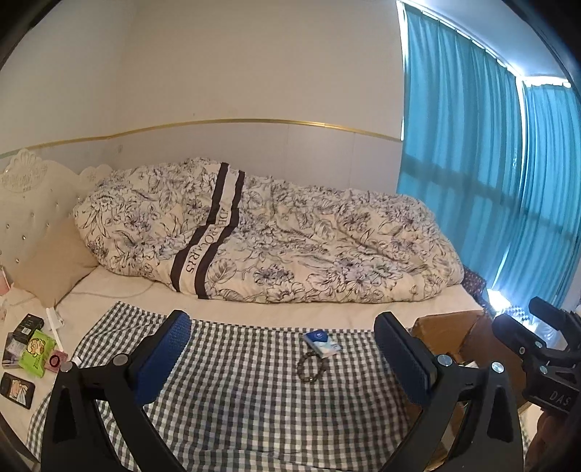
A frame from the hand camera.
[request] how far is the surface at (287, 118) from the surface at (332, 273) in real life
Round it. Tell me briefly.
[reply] Somewhere around 98 centimetres.
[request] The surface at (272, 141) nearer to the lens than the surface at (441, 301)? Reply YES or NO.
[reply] NO
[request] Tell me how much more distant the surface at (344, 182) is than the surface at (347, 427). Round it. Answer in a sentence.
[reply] Depth difference is 99 centimetres.
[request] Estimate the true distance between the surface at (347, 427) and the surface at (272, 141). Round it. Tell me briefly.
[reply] Looks like 132 centimetres.
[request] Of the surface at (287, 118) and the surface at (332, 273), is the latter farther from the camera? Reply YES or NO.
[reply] NO
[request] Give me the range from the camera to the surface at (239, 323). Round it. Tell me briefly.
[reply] Looks like 55 centimetres.
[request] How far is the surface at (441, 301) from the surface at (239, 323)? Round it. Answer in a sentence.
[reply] I'd say 67 centimetres.
